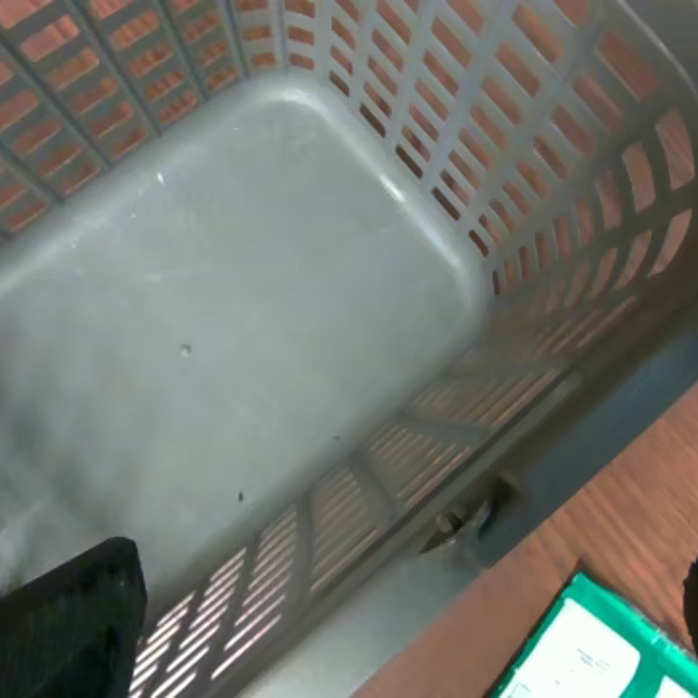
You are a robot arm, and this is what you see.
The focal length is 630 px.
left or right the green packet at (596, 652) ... right
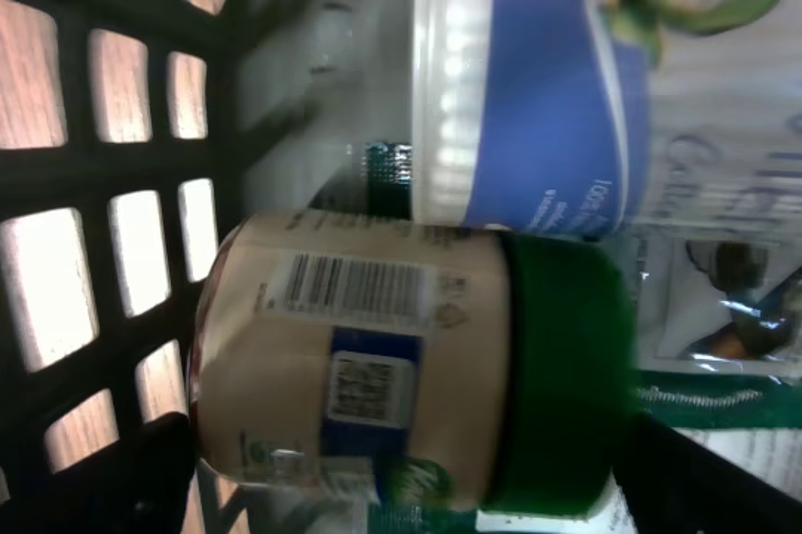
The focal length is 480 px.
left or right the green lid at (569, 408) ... right
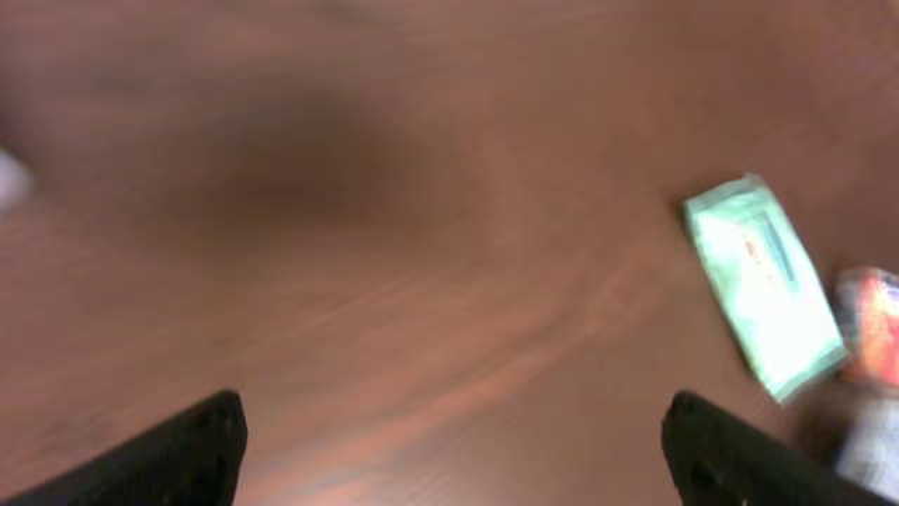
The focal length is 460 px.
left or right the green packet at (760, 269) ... right
